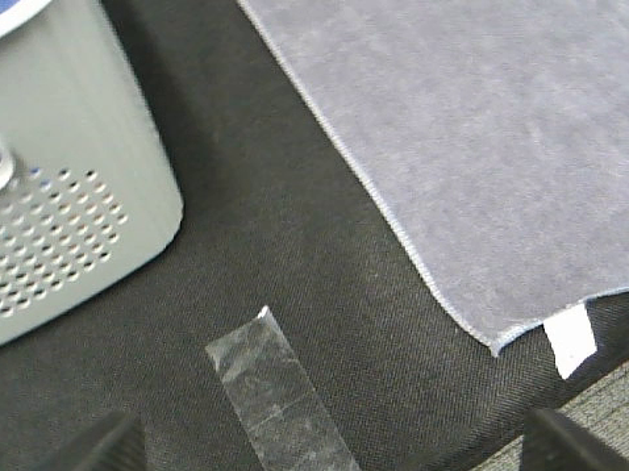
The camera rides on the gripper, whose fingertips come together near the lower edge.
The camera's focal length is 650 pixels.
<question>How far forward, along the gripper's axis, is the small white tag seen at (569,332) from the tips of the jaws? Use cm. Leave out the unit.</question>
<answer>23.0</answer>
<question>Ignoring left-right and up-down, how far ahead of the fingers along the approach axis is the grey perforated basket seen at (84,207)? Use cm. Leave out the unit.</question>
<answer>23.7</answer>
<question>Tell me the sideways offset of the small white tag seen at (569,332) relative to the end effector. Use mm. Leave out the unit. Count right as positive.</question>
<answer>137</answer>
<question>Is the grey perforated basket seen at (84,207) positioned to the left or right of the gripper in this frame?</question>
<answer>left</answer>
